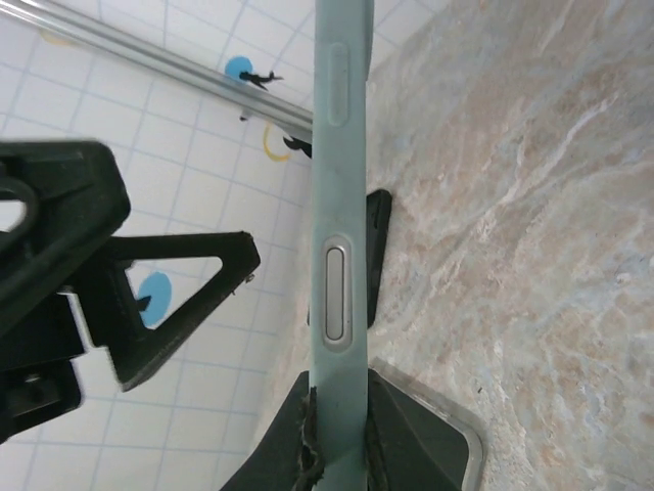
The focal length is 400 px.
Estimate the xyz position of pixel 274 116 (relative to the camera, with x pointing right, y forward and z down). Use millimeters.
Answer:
(-102, 724, -235)

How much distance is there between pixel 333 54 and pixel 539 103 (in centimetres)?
25.4

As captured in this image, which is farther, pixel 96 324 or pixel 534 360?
pixel 534 360

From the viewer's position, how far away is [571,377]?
210mm

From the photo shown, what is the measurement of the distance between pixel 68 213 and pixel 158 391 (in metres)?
0.641

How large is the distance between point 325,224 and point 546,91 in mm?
271

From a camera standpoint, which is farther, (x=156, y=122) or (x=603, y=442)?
(x=156, y=122)

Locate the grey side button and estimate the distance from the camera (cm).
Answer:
(338, 292), 7.4 cm

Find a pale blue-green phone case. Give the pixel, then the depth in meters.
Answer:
(335, 153), 0.078 meters

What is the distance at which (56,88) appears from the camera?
23.41 inches

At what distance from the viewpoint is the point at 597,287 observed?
211 millimetres

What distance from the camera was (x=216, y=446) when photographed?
65.0cm

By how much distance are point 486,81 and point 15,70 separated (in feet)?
2.119

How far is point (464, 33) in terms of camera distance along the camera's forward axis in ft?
1.269

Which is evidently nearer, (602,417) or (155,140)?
(602,417)

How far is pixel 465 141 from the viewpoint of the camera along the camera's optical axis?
34.2 centimetres

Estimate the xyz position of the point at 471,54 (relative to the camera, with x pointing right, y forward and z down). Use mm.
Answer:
(130, 367, -177)

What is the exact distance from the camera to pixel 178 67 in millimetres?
651

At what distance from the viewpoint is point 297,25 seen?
53.0 centimetres
